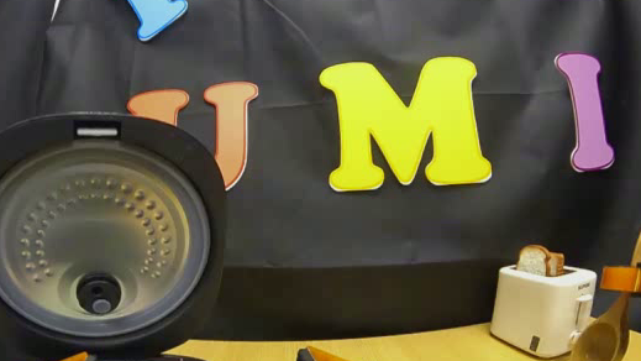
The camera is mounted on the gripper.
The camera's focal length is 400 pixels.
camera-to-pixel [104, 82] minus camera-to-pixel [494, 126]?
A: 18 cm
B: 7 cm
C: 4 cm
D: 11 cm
D
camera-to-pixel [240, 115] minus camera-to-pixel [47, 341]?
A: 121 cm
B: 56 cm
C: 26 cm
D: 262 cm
B
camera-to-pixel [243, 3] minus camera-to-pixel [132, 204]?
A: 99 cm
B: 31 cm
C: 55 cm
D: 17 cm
C
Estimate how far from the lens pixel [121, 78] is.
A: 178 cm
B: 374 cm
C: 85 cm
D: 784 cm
C
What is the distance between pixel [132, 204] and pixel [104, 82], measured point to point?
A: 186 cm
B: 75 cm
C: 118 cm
B
